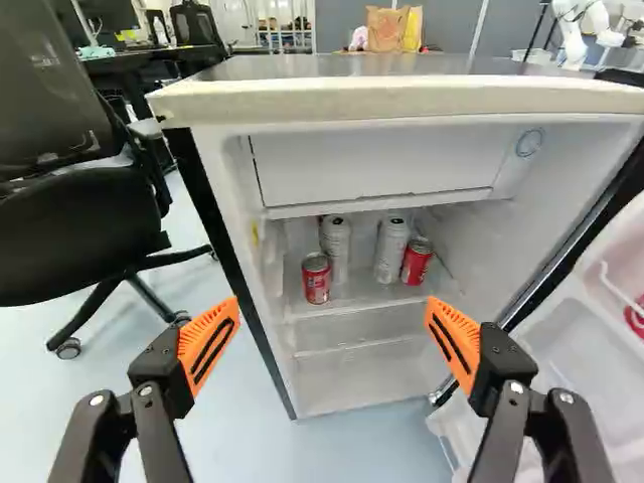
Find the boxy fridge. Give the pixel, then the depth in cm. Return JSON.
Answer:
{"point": [404, 97], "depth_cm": 17.8}
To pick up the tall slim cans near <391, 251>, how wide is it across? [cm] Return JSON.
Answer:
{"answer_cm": 5.3}
